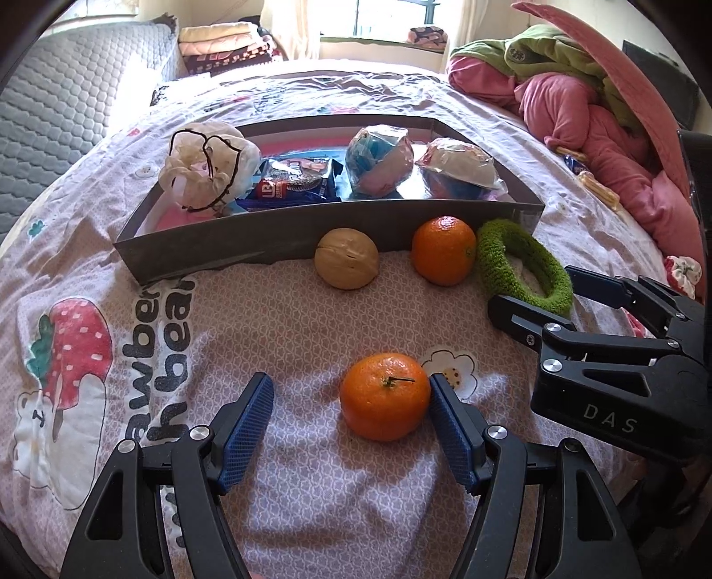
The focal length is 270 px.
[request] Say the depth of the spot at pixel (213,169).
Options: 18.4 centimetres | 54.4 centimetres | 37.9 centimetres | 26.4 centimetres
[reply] 18.4 centimetres
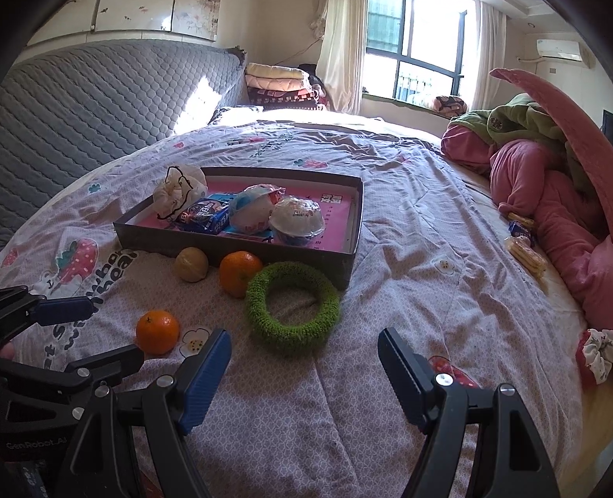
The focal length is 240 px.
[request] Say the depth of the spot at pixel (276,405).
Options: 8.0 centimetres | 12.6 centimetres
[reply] 12.6 centimetres
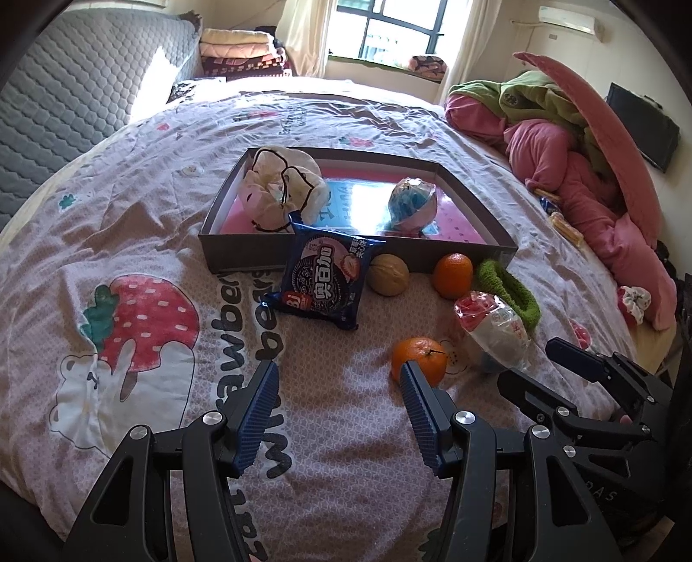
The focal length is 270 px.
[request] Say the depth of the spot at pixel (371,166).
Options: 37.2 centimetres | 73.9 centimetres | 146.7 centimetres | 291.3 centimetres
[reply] 37.2 centimetres
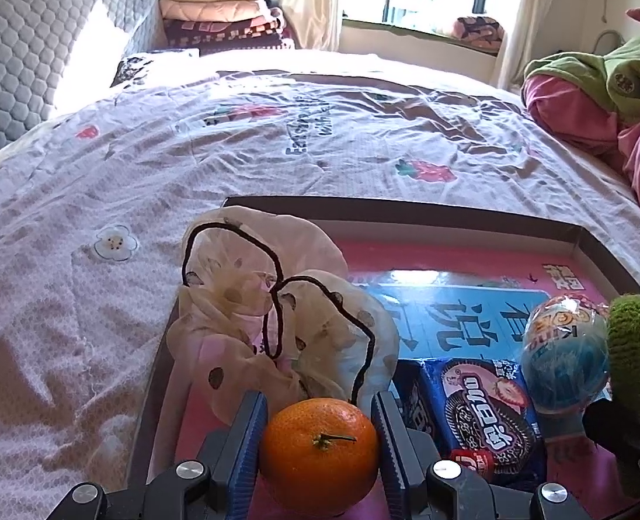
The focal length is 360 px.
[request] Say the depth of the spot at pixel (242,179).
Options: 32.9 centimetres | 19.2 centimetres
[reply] 32.9 centimetres
